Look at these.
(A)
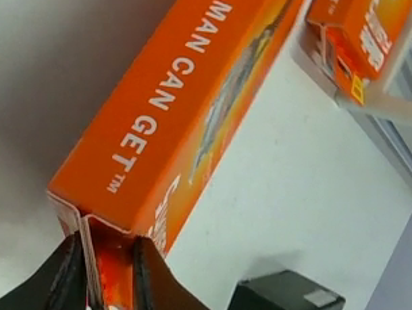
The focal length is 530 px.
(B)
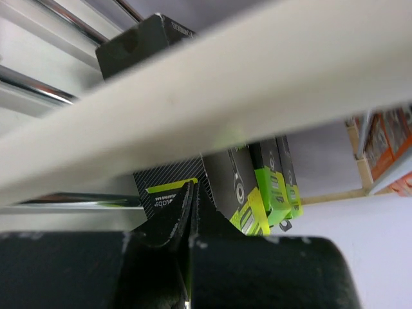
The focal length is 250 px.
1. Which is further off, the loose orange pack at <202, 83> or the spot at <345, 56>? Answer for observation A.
The spot at <345, 56>.
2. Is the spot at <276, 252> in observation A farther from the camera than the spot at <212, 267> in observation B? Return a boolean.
True
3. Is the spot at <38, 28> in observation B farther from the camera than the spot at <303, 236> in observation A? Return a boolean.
False
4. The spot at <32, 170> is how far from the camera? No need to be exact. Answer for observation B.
Approx. 57 mm.
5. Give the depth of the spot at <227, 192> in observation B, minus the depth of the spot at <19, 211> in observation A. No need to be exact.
-32 mm.
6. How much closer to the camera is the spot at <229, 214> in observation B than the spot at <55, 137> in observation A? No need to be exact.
40 mm.
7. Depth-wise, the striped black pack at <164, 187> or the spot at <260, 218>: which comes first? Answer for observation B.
The striped black pack at <164, 187>.
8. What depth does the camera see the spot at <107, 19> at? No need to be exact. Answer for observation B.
Approx. 218 mm.
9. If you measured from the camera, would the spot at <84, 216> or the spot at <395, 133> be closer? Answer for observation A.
The spot at <84, 216>.
